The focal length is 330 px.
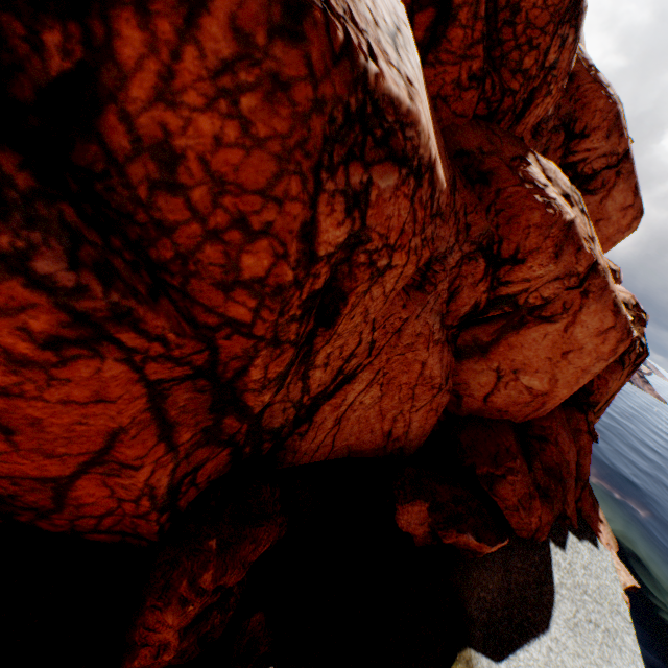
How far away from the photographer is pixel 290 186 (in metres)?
4.98

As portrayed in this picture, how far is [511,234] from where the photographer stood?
1386cm

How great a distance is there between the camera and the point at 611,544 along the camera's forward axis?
2612 centimetres

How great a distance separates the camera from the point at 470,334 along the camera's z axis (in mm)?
18000

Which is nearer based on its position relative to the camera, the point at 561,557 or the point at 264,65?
the point at 264,65

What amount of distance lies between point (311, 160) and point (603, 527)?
115 feet

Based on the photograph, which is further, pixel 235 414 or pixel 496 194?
pixel 496 194

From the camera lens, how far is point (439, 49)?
1202cm

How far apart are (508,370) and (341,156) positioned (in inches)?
693

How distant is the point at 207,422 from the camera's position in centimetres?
722

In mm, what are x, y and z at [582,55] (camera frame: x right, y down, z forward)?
(16537, -18478, 22188)

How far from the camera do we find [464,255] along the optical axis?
13.6 meters

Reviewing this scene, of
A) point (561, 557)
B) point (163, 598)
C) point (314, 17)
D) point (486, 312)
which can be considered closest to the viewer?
point (314, 17)

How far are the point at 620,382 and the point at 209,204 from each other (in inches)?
1413

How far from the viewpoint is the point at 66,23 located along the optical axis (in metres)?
3.88

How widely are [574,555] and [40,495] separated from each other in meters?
26.3

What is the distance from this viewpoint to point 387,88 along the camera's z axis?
5445 millimetres

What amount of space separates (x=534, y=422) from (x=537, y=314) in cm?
823

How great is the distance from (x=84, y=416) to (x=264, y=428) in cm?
449

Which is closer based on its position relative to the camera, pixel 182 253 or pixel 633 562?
pixel 182 253

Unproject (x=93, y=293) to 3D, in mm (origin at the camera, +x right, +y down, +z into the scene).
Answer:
(-3351, -560, 4652)

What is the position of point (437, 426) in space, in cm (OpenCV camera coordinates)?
(597, 531, 1919)

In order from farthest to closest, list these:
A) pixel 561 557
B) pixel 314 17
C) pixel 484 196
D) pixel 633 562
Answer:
1. pixel 633 562
2. pixel 561 557
3. pixel 484 196
4. pixel 314 17
